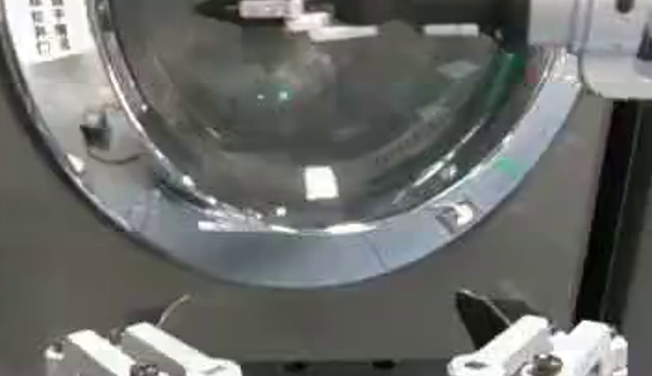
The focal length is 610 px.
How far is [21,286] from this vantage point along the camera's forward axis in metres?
0.540

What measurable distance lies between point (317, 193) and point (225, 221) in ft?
0.304

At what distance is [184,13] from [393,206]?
25.0 cm

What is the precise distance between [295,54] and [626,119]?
0.442 metres

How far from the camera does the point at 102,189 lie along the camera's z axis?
464 mm

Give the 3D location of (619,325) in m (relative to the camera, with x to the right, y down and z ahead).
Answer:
(0.379, 0.176, 0.816)

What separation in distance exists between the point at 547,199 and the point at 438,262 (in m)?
0.150

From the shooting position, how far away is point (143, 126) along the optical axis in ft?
1.528

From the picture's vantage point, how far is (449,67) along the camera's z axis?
0.577 metres

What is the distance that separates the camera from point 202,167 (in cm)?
50.7

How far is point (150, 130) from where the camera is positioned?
18.61 inches

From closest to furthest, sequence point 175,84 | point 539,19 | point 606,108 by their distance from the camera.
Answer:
1. point 539,19
2. point 175,84
3. point 606,108

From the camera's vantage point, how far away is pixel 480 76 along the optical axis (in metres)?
0.585

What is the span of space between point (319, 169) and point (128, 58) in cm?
19.7

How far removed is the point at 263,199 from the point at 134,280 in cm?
15.6

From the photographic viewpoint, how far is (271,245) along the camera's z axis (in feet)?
1.722

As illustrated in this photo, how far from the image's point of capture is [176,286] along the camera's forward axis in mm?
594

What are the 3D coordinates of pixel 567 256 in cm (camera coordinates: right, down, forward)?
(29.4, 8.3, 76.4)

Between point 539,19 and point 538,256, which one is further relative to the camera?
point 538,256

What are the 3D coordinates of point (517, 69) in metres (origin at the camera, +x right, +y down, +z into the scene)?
(0.179, -0.112, 0.577)

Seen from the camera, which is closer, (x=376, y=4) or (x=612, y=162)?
(x=376, y=4)

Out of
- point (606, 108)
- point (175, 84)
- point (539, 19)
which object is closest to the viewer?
point (539, 19)

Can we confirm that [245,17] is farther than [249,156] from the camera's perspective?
No
